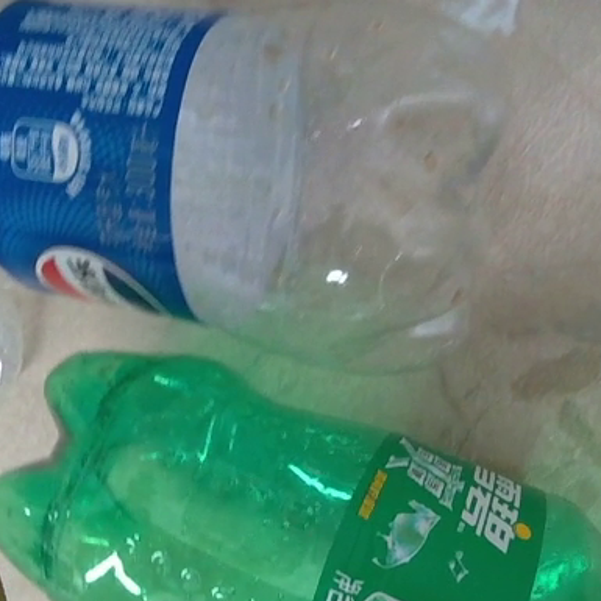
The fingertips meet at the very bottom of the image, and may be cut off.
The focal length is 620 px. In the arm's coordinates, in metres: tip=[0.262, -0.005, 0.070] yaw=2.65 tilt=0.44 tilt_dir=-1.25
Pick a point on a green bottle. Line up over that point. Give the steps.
Green bottle: pixel (328, 576)
Going straight down, the gripper lands at: (313, 592)
Error right in the picture ≈ 0.002 m
Error up in the picture ≈ 0.002 m
Picture right, in the arm's axes = (cos(yaw), sin(yaw)) = (cos(2.65), sin(2.65)) = (-0.882, 0.472)
Picture up, in the arm's axes = (-sin(yaw), cos(yaw)) = (-0.472, -0.882)
Move = error right · picture right + error up · picture up = 0.002 · (-0.882, 0.472) + 0.002 · (-0.472, -0.882) = (-0.003, -0.001) m
Target = tip + move = (0.262, -0.005) + (-0.003, -0.001) = (0.259, -0.006) m
Length of the move = √((-0.003)² + (-0.001)²) = 0.003 m
Lined up before the move (within 0.02 m)? 0.003 < 0.02, so yes
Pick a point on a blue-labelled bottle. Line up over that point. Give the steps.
Blue-labelled bottle: pixel (203, 170)
Going straight down, the gripper lands at: (313, 592)
Error right in the picture ≈ -0.019 m
Error up in the picture ≈ 0.063 m
Picture right, in the arm's axes = (cos(yaw), sin(yaw)) = (cos(2.65), sin(2.65)) = (-0.882, 0.472)
Picture up, in the arm's axes = (-sin(yaw), cos(yaw)) = (-0.472, -0.882)
Move = error right · picture right + error up · picture up = -0.019 · (-0.882, 0.472) + 0.063 · (-0.472, -0.882) = (-0.013, -0.065) m
Target = tip + move = (0.262, -0.005) + (-0.013, -0.065) = (0.249, -0.070) m
Length of the move = √((-0.013)² + (-0.065)²) = 0.066 m
Lined up before the move (within 0.02 m)? 0.066 ≥ 0.02, so no
